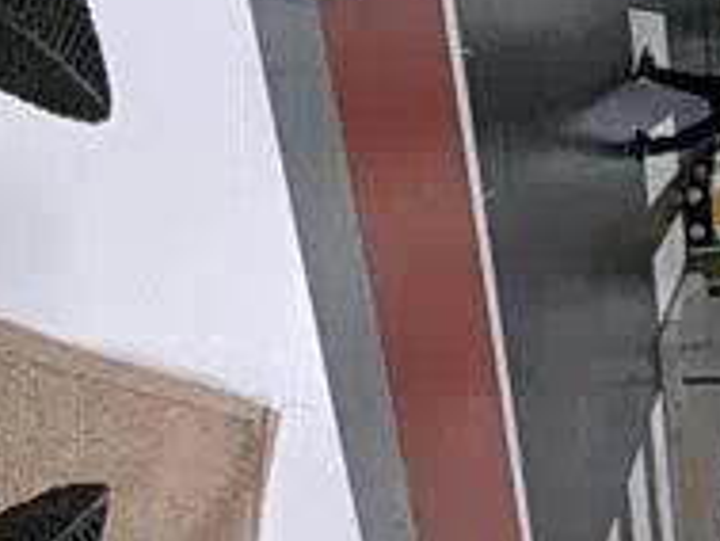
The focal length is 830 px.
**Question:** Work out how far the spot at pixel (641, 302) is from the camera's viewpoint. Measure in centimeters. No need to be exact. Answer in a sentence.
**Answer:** The z-distance from the camera to the spot at pixel (641, 302) is 574 cm.

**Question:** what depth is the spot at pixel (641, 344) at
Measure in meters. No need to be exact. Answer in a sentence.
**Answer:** From where the picture was taken, the spot at pixel (641, 344) is about 5.63 m away.

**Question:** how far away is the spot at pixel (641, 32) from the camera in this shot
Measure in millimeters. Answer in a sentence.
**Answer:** The estimated depth of the spot at pixel (641, 32) from the camera is 6430 mm.

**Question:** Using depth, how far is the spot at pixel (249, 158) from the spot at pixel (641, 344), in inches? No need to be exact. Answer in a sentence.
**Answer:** A string stretched from the spot at pixel (249, 158) to the spot at pixel (641, 344) would measure 223 in.

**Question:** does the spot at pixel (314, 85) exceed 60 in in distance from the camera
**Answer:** yes

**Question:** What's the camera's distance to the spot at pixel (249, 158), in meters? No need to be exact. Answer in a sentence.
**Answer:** Along the camera's viewing axis, the spot at pixel (249, 158) is 0.37 m out.

